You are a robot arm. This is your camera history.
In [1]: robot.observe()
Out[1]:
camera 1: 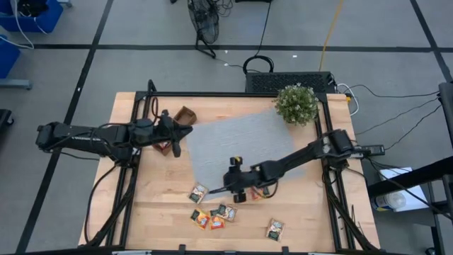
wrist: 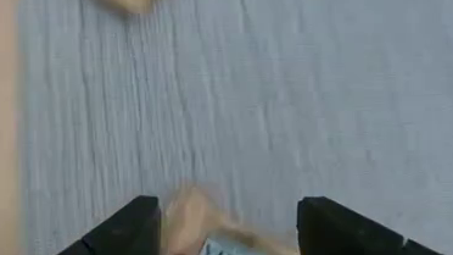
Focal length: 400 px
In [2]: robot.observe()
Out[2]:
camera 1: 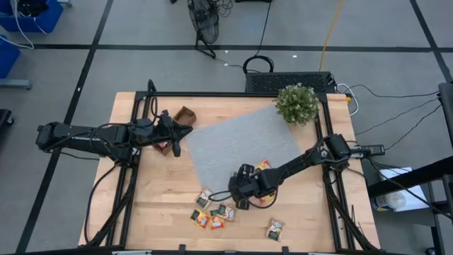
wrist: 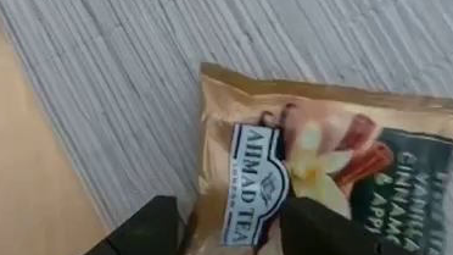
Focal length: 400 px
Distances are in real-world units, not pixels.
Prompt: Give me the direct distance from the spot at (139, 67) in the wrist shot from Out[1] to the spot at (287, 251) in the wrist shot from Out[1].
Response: Looks like 9.0 centimeters.

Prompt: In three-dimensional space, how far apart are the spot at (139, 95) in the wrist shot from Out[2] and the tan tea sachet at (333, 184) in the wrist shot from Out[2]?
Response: Roughly 5.7 centimeters.

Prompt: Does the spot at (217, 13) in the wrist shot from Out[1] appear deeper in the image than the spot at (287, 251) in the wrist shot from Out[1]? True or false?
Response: true

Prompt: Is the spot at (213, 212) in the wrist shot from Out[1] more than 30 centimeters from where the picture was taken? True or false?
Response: false

